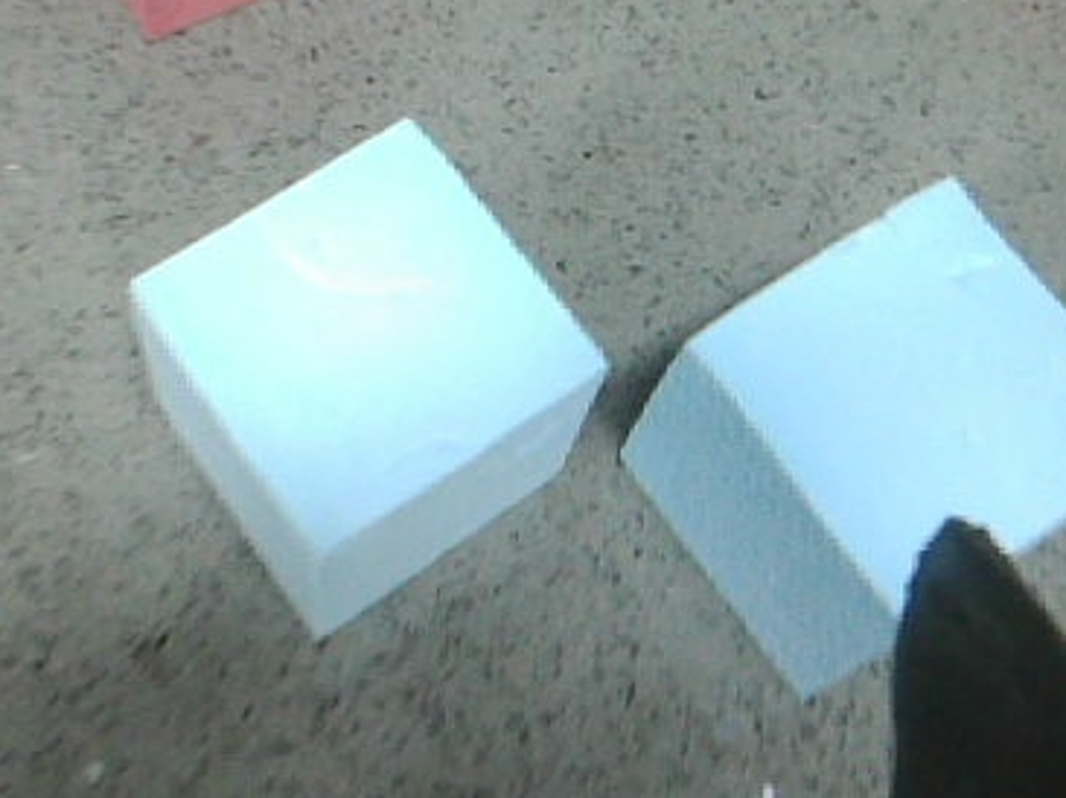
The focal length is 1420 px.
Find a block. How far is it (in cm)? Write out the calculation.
Location: (907, 382)
Edge pixels: (700, 561), (1055, 301)
Apparent size = sqrt((1055 - 700)**2 + (561 - 301)**2) = 440 px
Physical size ~ 7.9 cm
Distance from the camera = focal length * physical size / apparent size = 1420 * 7.9 / 440 = 25.5 cm
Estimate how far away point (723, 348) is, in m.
0.241
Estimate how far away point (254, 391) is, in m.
0.234
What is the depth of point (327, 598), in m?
0.251
